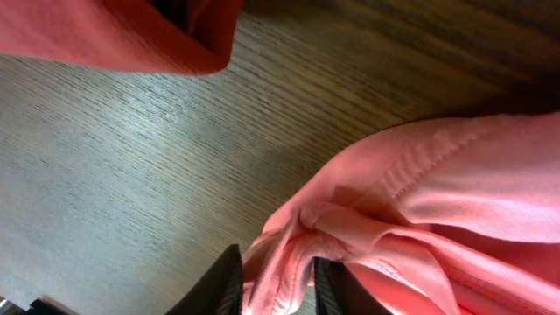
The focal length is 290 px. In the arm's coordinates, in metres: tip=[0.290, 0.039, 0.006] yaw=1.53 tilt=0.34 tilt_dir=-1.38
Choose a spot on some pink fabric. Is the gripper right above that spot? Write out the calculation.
Pink fabric: at (429, 206)
Where the gripper would land: (278, 258)
Offset right in the image ≈ 0.039 m
Offset up in the image ≈ 0.031 m
Image right, in the arm's axes = (cos(yaw), sin(yaw)) = (cos(1.53), sin(1.53)) = (0.041, 0.999)
Image up, in the arm's axes = (-sin(yaw), cos(yaw)) = (-0.999, 0.041)
Move = offset right * image right + offset up * image up = 0.039 * (0.041, 0.999) + 0.031 * (-0.999, 0.041) = (-0.029, 0.040) m
Goal = tip + move = (0.290, 0.039) + (-0.029, 0.040) = (0.261, 0.079) m
Distance to move = sqrt((-0.029)^2 + 0.040^2) = 0.049 m
Lined up (within 0.02 m)? 0.049 >= 0.02, so no
